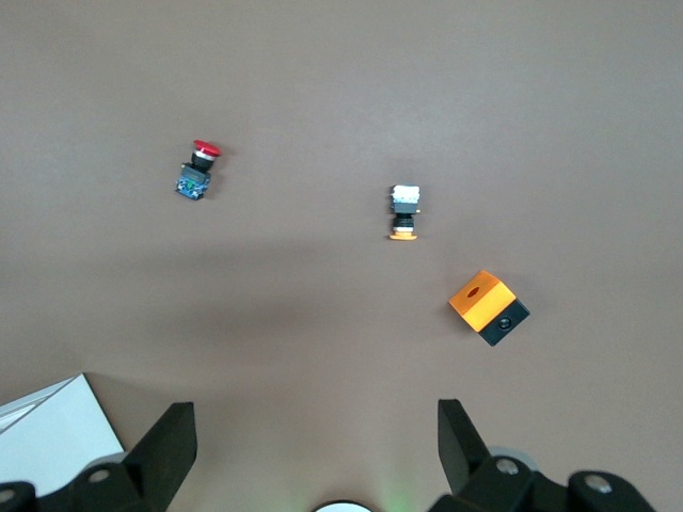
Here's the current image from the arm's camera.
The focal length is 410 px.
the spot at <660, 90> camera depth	57.1 centimetres
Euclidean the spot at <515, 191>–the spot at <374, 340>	30.7 centimetres
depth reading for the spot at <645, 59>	56.3 centimetres
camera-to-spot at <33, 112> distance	57.7 centimetres
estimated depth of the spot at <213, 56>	56.3 centimetres
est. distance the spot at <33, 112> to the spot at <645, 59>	85.5 centimetres
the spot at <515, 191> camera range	59.8 centimetres
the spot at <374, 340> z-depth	64.2 centimetres
